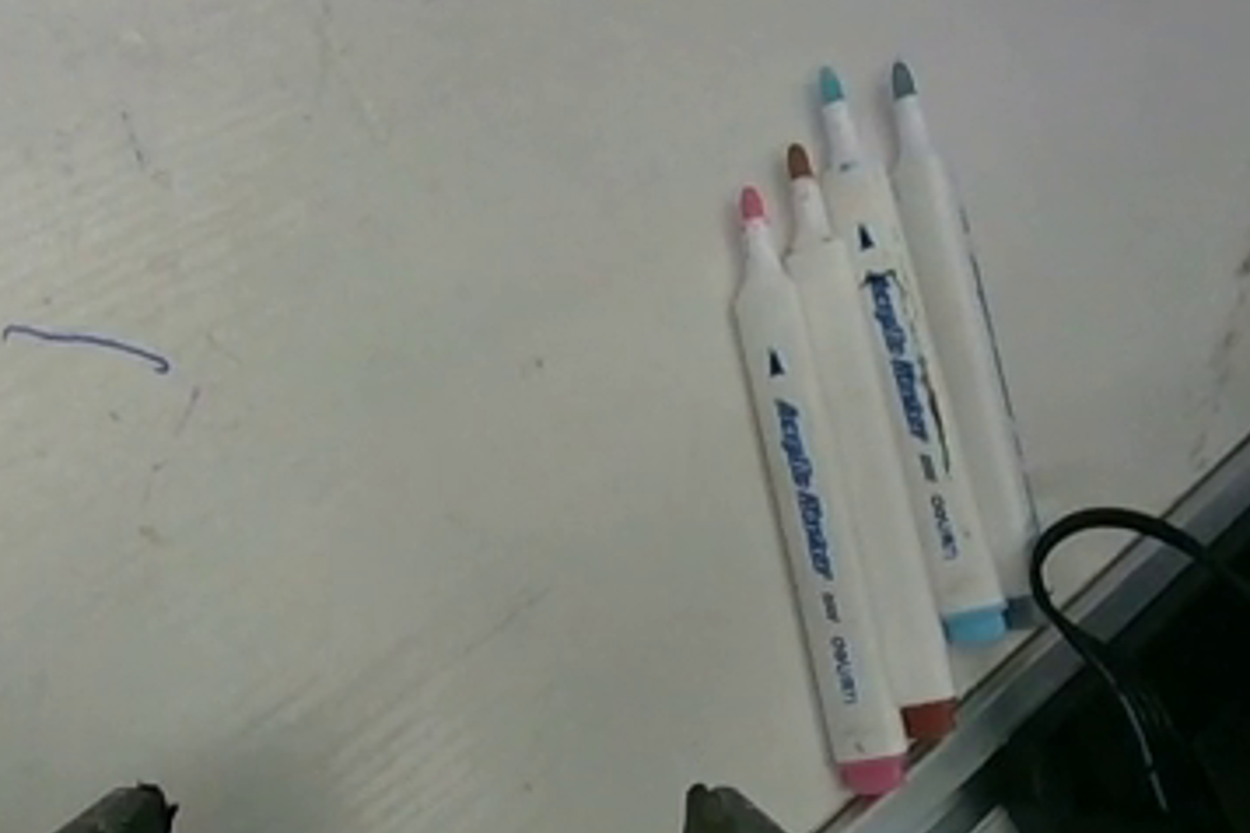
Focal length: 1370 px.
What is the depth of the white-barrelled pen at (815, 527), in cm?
25.0
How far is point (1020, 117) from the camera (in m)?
0.286
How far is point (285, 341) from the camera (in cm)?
21.5
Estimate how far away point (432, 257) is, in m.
0.227
